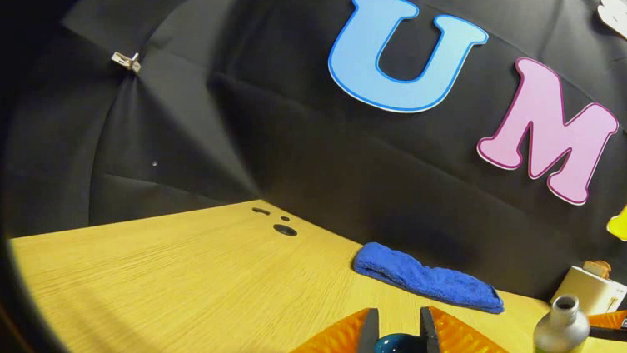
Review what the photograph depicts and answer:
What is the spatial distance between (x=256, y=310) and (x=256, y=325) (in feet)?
0.100

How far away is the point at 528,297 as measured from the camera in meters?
0.534

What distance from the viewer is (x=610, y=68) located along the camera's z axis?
1.184 ft

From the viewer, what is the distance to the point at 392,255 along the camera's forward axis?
60.0 cm

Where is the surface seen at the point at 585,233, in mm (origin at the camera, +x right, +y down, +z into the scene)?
(748, 185, 450)

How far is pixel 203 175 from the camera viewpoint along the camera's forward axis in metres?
0.734

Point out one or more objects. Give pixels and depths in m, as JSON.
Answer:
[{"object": "small dark lid", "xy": [398, 352], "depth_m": 0.090}]

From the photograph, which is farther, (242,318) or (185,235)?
(185,235)

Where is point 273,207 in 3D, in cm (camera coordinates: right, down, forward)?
(-11.8, 9.7, 76.5)

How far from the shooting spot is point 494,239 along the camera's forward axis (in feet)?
1.815

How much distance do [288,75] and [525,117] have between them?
0.615 metres

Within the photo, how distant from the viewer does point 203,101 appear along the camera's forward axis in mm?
689

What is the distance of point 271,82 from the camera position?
2.206 ft

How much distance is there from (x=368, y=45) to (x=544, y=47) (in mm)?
491

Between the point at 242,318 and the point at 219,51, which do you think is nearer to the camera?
the point at 242,318

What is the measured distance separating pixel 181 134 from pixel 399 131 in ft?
1.912

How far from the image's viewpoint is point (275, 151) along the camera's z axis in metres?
0.721
